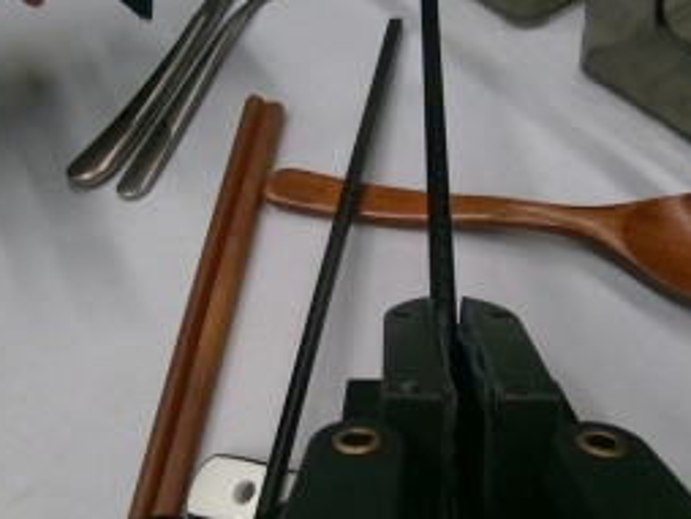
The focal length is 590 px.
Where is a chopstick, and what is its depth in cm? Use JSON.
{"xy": [199, 346], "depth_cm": 17.4}
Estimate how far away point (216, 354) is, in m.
0.174
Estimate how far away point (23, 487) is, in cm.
16.5
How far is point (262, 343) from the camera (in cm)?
17.8
